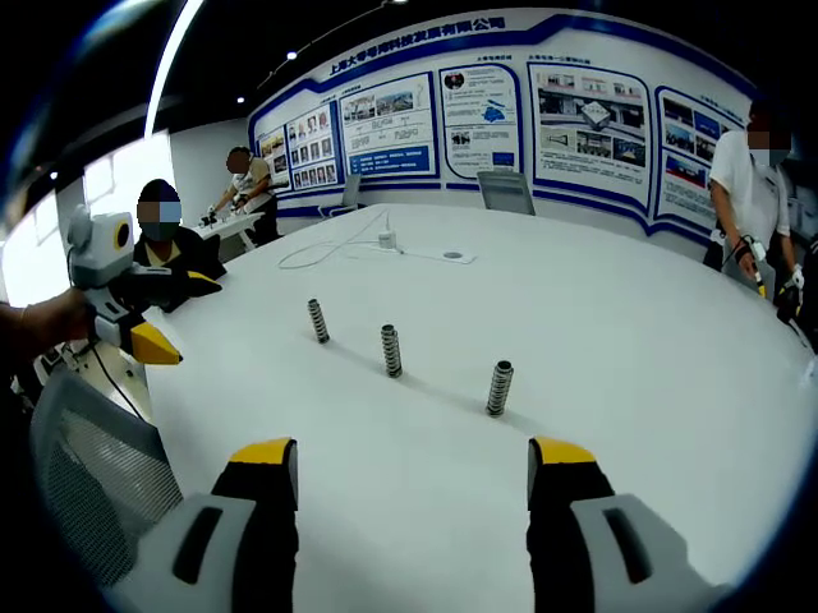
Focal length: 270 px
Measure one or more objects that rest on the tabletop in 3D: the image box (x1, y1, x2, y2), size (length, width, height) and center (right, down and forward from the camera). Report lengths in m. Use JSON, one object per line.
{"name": "metal spring", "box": [486, 360, 514, 416], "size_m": [0.015, 0.011, 0.056], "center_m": [0.074, 0.071, 0.206]}

